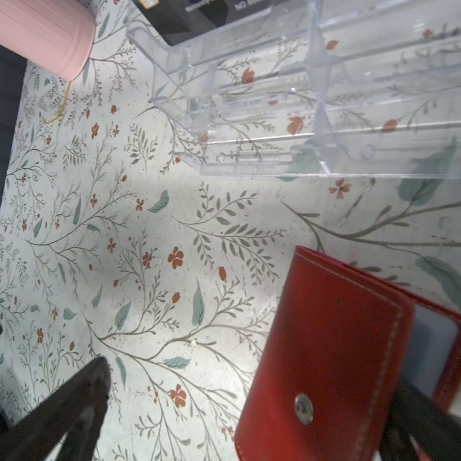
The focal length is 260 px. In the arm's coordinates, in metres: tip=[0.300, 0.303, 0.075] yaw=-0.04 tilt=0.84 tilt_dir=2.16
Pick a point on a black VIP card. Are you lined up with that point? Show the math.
Black VIP card: pixel (181, 20)
Spot straight below the gripper: (276, 354)
Gap right in the picture ≈ -0.040 m
Gap up in the picture ≈ 0.163 m
Picture right, in the arm's axes = (cos(yaw), sin(yaw)) = (cos(-0.04), sin(-0.04)) = (0.999, -0.040)
Picture up, in the arm's axes = (-sin(yaw), cos(yaw)) = (0.040, 0.999)
Move = gap right · picture right + gap up · picture up = -0.040 · (0.999, -0.040) + 0.163 · (0.040, 0.999) = (-0.033, 0.164) m
New position = tip + move = (0.300, 0.303) + (-0.033, 0.164) = (0.267, 0.467) m
Length of the move = √((-0.033)² + 0.164²) = 0.167 m
Lined up (within 0.02 m)? 0.167 ≥ 0.02, so no
